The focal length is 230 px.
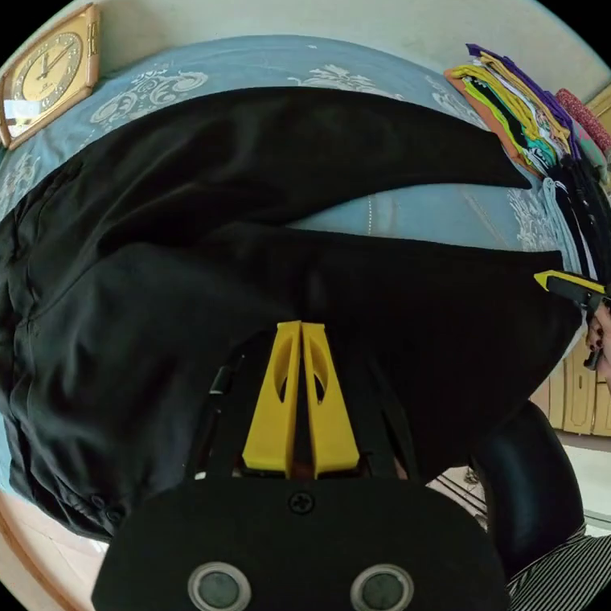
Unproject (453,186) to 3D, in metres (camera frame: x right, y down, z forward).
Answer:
(0.275, -0.230, 0.342)

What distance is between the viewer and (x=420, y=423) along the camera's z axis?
223 millimetres

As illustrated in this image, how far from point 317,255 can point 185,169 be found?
0.202 metres

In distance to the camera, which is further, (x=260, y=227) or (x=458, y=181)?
(x=458, y=181)

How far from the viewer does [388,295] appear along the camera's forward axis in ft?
0.835

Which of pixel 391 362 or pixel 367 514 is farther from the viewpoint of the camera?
pixel 391 362

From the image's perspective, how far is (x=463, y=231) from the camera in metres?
0.317

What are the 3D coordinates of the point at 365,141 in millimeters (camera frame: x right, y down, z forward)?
(97, -269, 312)

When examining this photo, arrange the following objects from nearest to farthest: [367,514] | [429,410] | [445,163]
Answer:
[367,514] → [429,410] → [445,163]

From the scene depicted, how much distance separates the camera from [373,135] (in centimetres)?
32.1

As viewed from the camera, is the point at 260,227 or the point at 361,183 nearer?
the point at 260,227

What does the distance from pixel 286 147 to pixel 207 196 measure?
141mm

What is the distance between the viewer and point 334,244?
0.833ft

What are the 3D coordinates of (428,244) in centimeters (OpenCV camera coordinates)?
(17.1, -8.8, 28.7)

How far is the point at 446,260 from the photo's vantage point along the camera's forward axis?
0.287 m

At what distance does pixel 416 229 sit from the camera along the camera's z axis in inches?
11.72

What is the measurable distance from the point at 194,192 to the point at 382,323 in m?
0.260

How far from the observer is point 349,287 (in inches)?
9.70

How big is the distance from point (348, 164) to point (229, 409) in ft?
1.117

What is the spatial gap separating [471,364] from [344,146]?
0.365m

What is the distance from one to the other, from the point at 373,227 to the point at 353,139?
16.6cm

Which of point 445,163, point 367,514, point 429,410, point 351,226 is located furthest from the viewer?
point 445,163

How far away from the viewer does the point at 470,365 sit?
0.253 m
